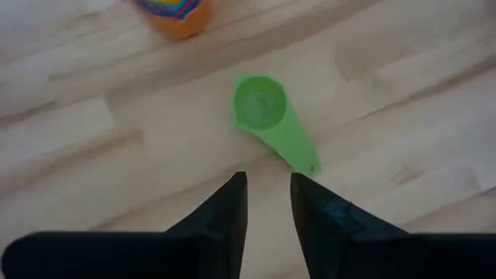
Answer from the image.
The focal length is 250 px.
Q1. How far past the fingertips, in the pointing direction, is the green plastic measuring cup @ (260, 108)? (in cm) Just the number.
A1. 16.8

